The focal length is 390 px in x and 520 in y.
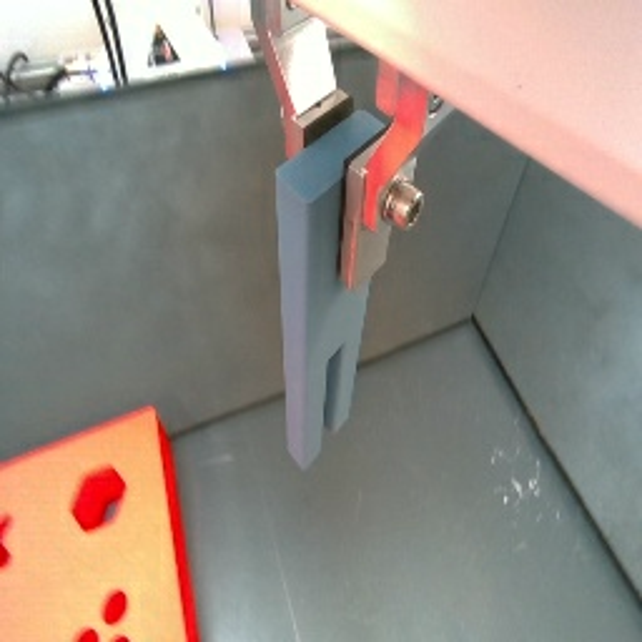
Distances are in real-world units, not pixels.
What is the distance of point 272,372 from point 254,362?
18mm

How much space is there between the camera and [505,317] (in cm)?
39.6

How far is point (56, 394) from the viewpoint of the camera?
30.9 cm

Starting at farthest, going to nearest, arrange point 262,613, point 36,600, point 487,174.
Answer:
point 487,174
point 262,613
point 36,600

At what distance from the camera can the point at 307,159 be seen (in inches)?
5.08

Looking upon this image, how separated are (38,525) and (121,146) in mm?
210

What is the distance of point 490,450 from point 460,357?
0.251 feet

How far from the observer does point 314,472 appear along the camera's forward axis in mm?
338

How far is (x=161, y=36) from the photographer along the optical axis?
1.428ft

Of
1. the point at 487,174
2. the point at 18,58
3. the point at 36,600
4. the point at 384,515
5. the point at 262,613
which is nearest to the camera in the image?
the point at 36,600

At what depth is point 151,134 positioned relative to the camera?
0.304 m

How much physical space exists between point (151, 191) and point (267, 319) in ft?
0.401

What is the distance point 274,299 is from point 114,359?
0.137m

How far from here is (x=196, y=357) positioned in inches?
13.26

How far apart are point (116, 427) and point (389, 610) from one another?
230 mm

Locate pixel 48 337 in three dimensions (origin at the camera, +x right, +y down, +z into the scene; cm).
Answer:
(-20.5, 0.8, 30.1)

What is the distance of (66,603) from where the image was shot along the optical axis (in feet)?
0.787

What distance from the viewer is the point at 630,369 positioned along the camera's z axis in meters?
0.322

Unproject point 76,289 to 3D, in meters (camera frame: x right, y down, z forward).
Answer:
(-0.184, -0.020, 0.302)

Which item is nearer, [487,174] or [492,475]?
[492,475]

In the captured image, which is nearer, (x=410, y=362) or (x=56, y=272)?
(x=56, y=272)

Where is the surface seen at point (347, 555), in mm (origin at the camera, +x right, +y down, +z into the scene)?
(27, 137, 309)
